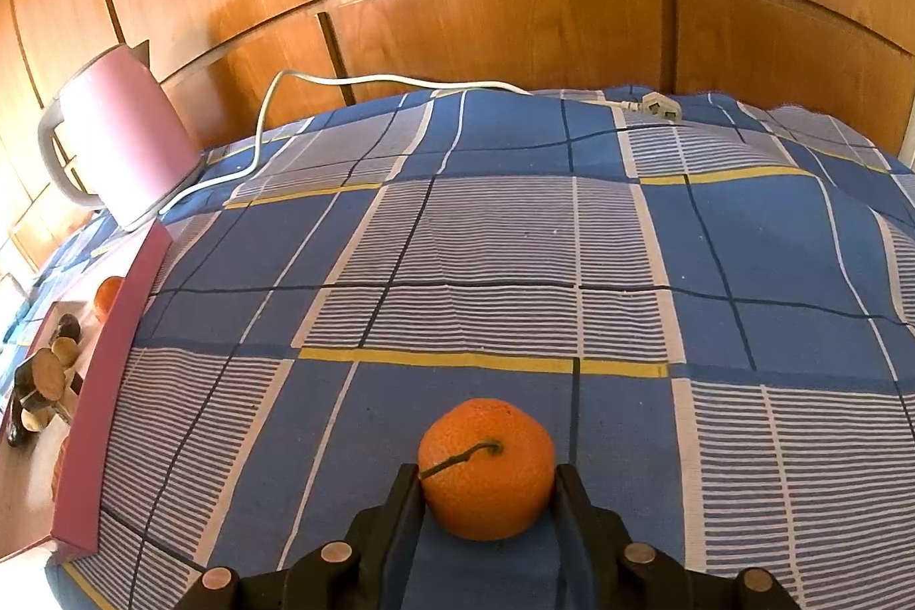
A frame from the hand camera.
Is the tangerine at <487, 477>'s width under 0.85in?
nope
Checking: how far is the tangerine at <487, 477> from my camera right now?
~10.3cm
